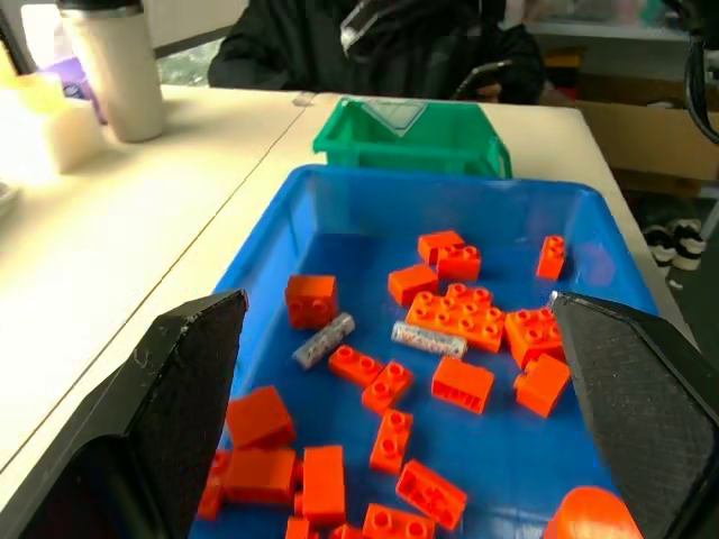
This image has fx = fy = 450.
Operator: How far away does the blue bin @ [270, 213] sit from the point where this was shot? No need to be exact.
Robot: About 12 in.
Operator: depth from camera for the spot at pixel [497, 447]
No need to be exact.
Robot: About 9 in.
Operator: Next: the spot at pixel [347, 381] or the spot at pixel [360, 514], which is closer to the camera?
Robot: The spot at pixel [360, 514].
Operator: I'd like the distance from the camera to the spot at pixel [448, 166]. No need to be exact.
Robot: About 14 in.
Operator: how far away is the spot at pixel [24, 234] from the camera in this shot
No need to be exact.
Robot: About 15 in.
